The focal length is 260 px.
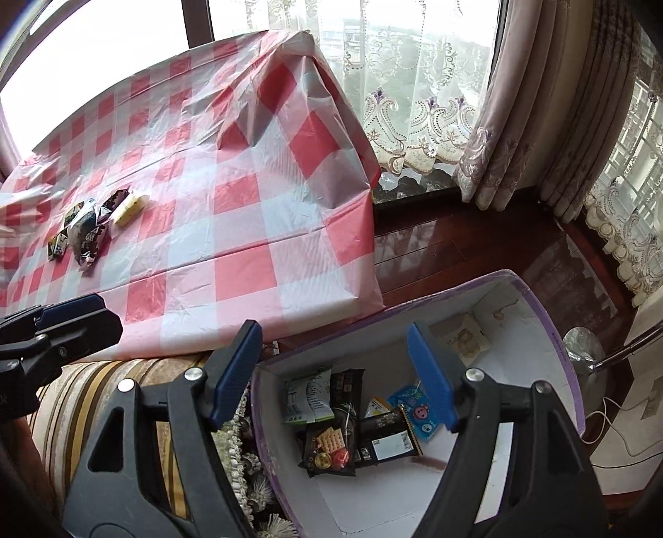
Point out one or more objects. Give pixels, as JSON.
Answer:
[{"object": "purple-rimmed white box", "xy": [551, 331]}]

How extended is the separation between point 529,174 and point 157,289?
1.54m

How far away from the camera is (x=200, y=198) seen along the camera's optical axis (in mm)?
277

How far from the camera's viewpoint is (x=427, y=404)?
25.1 cm

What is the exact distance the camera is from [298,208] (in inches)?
10.15

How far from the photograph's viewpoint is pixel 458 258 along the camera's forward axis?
1.02 metres

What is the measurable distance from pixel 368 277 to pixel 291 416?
17.2 cm

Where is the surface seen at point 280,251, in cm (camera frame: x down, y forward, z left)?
(-0.5, 23.1, 5.1)

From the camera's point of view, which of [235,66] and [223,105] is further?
[235,66]

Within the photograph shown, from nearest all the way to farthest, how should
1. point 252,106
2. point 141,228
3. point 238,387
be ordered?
point 238,387 < point 141,228 < point 252,106

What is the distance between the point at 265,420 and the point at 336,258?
160 mm

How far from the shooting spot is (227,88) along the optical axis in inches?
13.35

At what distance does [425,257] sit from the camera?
1.02 metres

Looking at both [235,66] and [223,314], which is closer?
[223,314]

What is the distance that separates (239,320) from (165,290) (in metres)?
0.09

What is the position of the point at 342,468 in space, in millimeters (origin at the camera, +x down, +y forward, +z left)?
(206, 185, -6)

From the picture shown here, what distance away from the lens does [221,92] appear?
352 mm

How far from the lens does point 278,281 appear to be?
212 millimetres
